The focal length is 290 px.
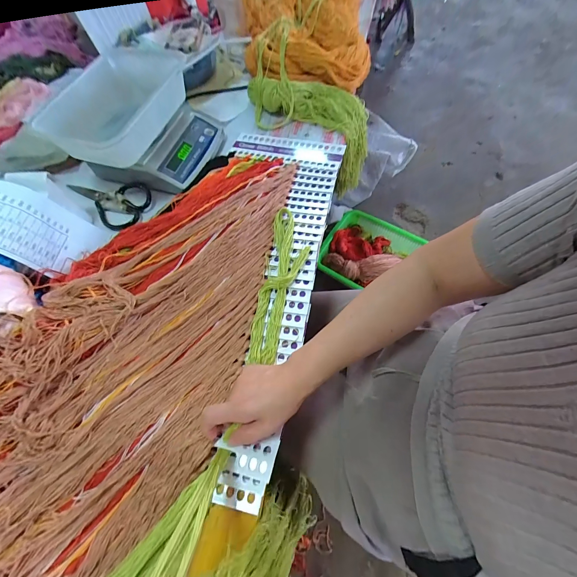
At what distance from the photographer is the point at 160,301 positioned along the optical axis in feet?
1.41

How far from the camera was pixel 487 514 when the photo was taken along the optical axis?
21.3cm

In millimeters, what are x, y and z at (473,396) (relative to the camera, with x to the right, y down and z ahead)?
(166, 97, 255)

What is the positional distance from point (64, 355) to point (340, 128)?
63.3 centimetres

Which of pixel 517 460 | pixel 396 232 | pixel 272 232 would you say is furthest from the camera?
pixel 396 232

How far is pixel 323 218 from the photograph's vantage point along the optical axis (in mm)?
509

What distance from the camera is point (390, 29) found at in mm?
1934

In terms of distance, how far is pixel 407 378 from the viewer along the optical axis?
1.264ft

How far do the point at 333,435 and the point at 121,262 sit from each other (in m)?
0.43

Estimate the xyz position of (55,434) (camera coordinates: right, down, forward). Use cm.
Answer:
(-28.2, 17.7, 34.6)

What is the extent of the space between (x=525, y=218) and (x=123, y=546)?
1.758ft

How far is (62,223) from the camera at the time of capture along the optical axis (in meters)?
0.49

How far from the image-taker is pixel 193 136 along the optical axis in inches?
23.55

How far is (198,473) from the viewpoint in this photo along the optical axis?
0.35 m

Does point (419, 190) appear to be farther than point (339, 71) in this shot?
Yes

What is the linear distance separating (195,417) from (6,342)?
24.9cm

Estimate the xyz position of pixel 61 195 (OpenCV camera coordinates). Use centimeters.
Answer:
(-40.8, -16.8, 51.3)

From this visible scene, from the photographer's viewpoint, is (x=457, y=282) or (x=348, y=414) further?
(x=348, y=414)

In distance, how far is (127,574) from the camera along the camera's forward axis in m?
0.31

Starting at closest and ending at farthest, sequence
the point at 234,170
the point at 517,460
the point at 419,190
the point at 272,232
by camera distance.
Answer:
1. the point at 517,460
2. the point at 272,232
3. the point at 234,170
4. the point at 419,190

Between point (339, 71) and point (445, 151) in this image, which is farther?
point (445, 151)

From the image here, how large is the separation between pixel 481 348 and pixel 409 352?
15.8 centimetres

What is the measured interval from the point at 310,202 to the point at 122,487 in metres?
0.50
